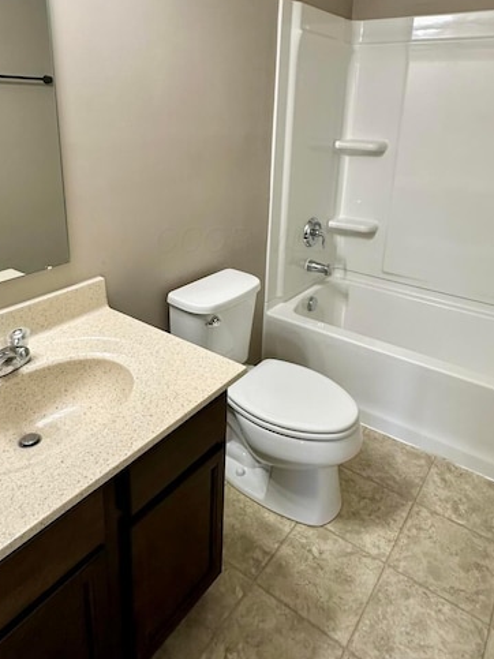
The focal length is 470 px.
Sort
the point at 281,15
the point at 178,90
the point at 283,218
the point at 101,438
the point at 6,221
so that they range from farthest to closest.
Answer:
1. the point at 283,218
2. the point at 281,15
3. the point at 178,90
4. the point at 6,221
5. the point at 101,438

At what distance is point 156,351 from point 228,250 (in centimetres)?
82

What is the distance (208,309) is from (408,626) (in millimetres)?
1072

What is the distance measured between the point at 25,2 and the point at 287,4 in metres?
1.17

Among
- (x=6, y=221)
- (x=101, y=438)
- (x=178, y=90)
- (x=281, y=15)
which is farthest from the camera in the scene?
(x=281, y=15)

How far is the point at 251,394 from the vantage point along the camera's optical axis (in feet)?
5.59

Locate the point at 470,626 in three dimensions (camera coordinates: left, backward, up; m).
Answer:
(-0.63, -1.53, -0.81)

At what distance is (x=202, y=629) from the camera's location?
4.92ft

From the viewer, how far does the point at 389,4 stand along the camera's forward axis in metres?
2.14

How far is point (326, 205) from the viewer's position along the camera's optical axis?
2.54 metres

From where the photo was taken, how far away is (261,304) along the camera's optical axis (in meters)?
2.30

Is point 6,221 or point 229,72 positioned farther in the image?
point 229,72

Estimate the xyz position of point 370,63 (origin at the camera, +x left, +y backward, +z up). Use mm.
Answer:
(-653, -2268, 1408)

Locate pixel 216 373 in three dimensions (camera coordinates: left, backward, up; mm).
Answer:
(74, -1163, -89)

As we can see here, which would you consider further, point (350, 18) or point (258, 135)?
point (350, 18)

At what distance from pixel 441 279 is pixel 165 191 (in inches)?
64.3

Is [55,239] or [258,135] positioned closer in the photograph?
[55,239]

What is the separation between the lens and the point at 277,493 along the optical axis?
186 centimetres

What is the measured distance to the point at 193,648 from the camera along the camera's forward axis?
4.78 feet

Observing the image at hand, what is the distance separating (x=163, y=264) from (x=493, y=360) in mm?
1723

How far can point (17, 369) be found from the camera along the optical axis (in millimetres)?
1140

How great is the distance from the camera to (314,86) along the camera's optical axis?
208cm

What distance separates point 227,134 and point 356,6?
1.26 m
